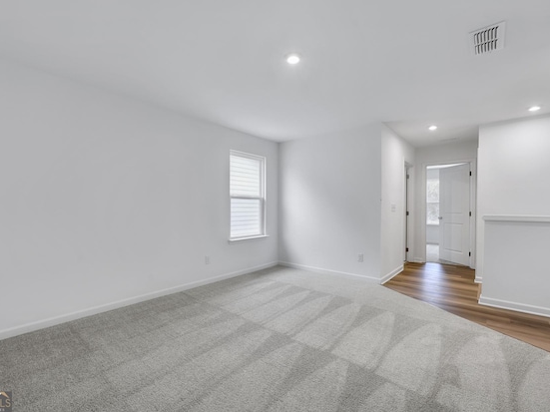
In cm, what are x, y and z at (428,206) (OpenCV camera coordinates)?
(518, 3, 900)

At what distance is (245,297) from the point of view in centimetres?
344

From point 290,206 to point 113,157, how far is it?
3146mm

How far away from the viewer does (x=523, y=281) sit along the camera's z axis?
10.3 feet

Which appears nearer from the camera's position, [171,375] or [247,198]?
[171,375]

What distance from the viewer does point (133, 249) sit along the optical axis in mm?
3169

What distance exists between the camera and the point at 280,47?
7.08 feet

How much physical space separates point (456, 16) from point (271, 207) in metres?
3.91

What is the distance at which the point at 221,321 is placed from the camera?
2734 millimetres

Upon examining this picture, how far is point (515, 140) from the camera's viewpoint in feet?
13.2

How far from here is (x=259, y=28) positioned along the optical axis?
1925mm

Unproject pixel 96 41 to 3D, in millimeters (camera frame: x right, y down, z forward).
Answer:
(-1431, -1317, 2070)

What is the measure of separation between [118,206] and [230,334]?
1948mm

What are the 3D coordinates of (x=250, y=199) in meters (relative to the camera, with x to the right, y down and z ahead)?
(-0.47, -0.13, 4.88)

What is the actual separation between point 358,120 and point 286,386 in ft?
11.8

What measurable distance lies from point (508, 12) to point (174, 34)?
233cm

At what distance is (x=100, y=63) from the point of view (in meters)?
2.39

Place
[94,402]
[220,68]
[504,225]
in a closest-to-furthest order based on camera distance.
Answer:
1. [94,402]
2. [220,68]
3. [504,225]

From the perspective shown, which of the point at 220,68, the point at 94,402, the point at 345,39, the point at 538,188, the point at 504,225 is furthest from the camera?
the point at 538,188

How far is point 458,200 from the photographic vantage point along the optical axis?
18.6ft

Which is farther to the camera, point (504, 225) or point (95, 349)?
point (504, 225)

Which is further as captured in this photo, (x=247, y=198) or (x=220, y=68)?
(x=247, y=198)

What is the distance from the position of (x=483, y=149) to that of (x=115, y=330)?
5581mm
